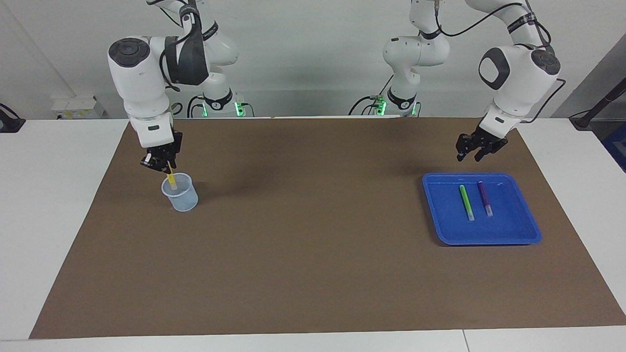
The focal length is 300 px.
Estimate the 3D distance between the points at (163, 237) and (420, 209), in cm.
82.9
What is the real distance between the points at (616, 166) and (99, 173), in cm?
191.4
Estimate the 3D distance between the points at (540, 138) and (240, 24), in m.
1.48
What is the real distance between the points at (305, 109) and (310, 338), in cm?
153.7
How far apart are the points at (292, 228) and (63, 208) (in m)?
0.75
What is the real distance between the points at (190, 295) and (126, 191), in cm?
44.6
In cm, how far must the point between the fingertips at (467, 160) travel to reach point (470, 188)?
15.4
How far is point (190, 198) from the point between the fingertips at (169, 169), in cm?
18.9
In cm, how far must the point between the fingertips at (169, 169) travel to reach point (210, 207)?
21.4
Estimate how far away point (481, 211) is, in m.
1.00
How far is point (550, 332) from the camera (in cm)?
79.7
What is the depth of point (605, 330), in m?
0.81
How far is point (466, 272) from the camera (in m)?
0.88
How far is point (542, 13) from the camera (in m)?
1.57
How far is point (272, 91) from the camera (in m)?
1.92
